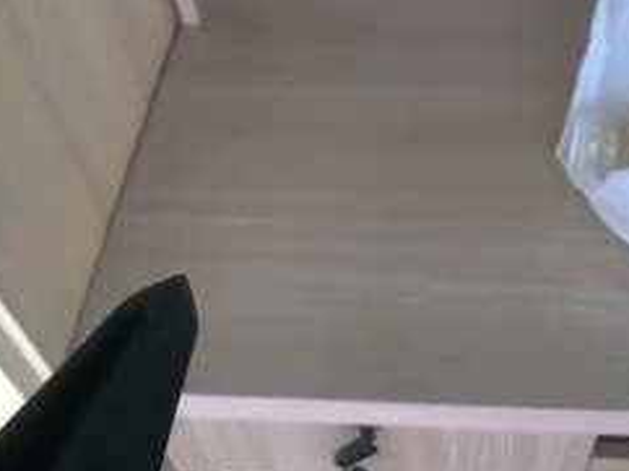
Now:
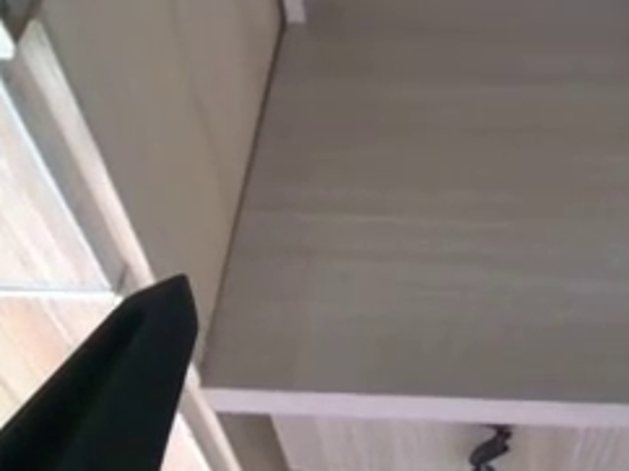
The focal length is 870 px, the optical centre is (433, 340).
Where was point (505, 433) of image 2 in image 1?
[370, 434]
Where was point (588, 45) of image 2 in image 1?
[481, 46]
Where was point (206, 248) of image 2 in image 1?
[73, 250]
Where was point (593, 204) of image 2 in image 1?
[470, 205]
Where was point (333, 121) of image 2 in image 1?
[218, 122]
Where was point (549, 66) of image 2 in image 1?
[440, 67]
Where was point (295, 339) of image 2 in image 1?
hidden
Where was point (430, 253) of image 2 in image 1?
[301, 255]
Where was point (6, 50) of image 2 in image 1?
out of view
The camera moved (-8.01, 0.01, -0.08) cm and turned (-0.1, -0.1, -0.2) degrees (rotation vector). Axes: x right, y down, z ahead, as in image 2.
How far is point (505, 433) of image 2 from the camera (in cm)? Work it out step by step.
In image 1: (370, 434)
Lens distortion: small
Without the rotation = (370, 434) rotated by (0.1, 0.1, 0.2) degrees = (371, 432)
Parallax in x = 371 - 505 = -134 px
Pixels from centre = 371 - 433 = -62 px
Depth = (focal length * move right - pixels from centre * move ahead) / parallax = (870 * (-8.01) - (-62) * (-0.08)) / (-134) = (-6968.7 - 4.96) / (-134) = -6973.66 / (-134) = 52.0 cm
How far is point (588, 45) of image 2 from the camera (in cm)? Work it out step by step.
In image 1: (481, 46)
Lens distortion: small
Without the rotation = (481, 46) rotated by (0.1, 0.1, 0.2) degrees = (484, 44)
Parallax in x = 484 - 588 = -104 px
Pixels from centre = 484 - 433 = 51 px
Depth = (focal length * move right - pixels from centre * move ahead) / parallax = (870 * (-8.01) - 51 * (-0.08)) / (-104) = (-6968.7 - (-4.08)) / (-104) = -6964.62 / (-104) = 67.0 cm
